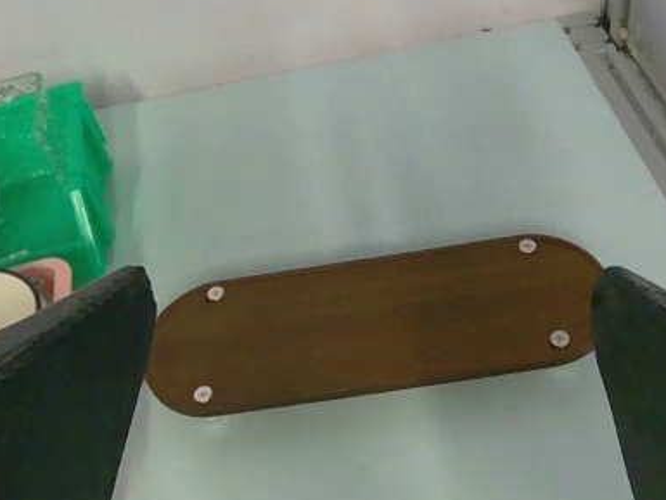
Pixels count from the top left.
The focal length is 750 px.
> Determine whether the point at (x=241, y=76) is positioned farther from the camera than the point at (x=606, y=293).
yes
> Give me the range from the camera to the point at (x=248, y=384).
Around 46.8 cm.
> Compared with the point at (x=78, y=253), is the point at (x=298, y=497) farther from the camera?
no
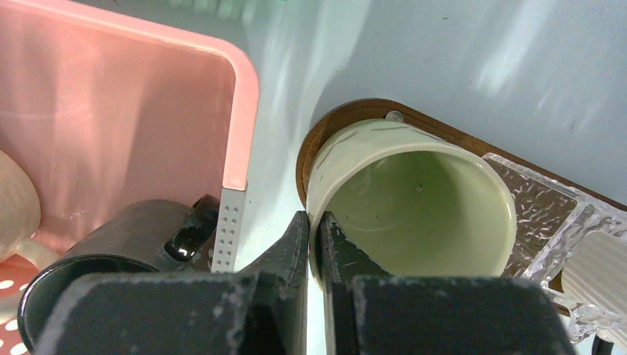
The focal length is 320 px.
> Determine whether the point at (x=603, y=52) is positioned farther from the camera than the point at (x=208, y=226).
yes
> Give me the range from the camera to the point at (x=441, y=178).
Around 19.4 cm.
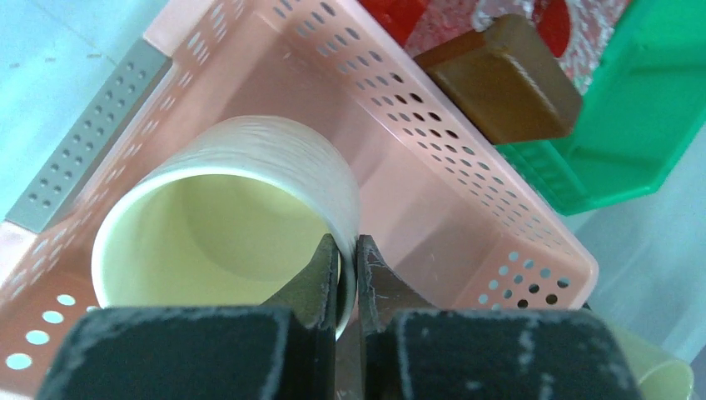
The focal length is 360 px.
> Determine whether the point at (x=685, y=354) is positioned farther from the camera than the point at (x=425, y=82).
yes
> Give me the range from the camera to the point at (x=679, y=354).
Around 48.9 cm.
